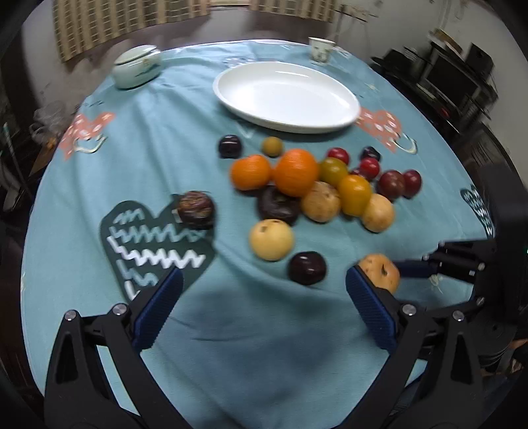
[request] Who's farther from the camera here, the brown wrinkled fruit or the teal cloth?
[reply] the brown wrinkled fruit
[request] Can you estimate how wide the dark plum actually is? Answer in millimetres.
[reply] about 36 millimeters
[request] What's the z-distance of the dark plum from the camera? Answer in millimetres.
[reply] about 164 millimeters
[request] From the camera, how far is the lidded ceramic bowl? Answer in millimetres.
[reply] about 302 millimeters
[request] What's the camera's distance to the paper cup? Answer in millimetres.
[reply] about 419 millimeters
